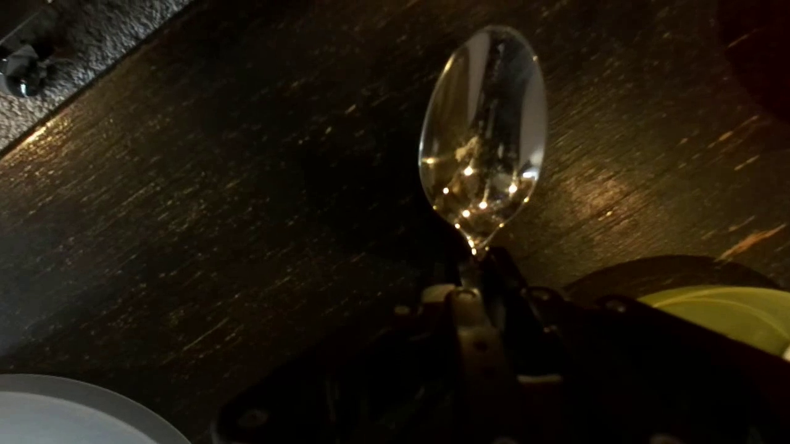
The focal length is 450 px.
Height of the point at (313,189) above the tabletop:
0.0 centimetres
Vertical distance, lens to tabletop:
17.9 centimetres
